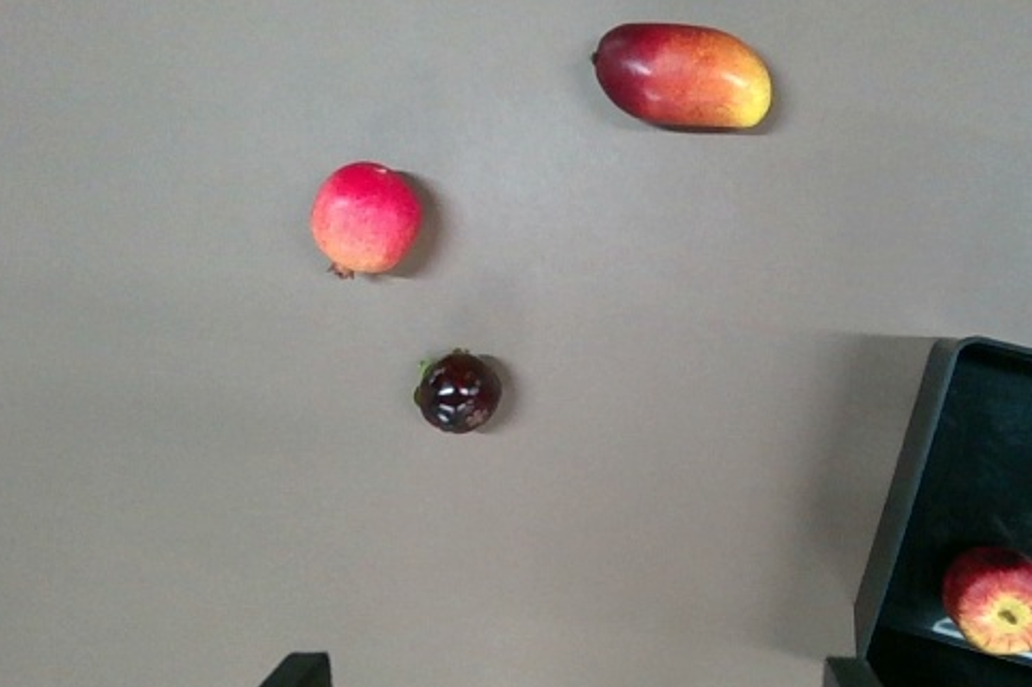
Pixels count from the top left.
Question: one word, left or right: which side of the apple at (x=996, y=591) is the small dark red fruit at (x=458, y=396) on in the picture?
Answer: left

Question: Relative to the apple at (x=996, y=591), is the small dark red fruit at (x=458, y=396) up or down in the image?
Answer: up

Question: Is the small dark red fruit at (x=458, y=396) wider than a width of 1 in? Answer yes or no.
Answer: yes

